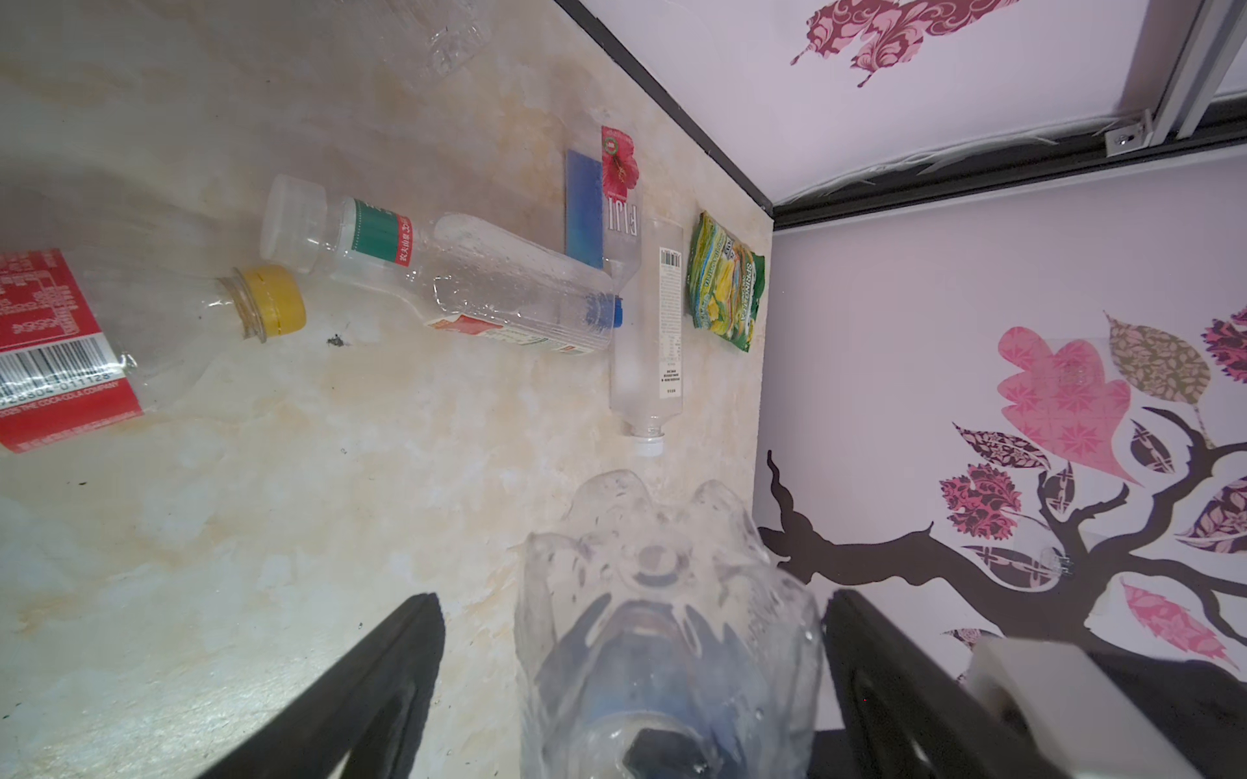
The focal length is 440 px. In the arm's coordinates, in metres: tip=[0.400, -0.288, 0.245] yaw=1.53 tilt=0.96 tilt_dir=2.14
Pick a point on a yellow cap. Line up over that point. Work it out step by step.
Yellow cap: pixel (270, 282)
Going straight down, the gripper lands at: (312, 476)
Error right in the image ≈ -0.028 m
Error up in the image ≈ 0.090 m
Image right, in the arm's axes = (cos(yaw), sin(yaw)) = (cos(1.53), sin(1.53)) = (0.041, 0.999)
Image up, in the arm's axes = (-sin(yaw), cos(yaw)) = (-0.999, 0.041)
Move = error right × image right + error up × image up = -0.028 × (0.041, 0.999) + 0.090 × (-0.999, 0.041) = (-0.091, -0.024) m
New position = tip + move = (0.400, -0.288) + (-0.091, -0.024) = (0.309, -0.312) m
Length of the move = √((-0.091)² + (-0.024)²) = 0.094 m
Lined up before the move (within 0.02 m)? 0.094 ≥ 0.02, so no
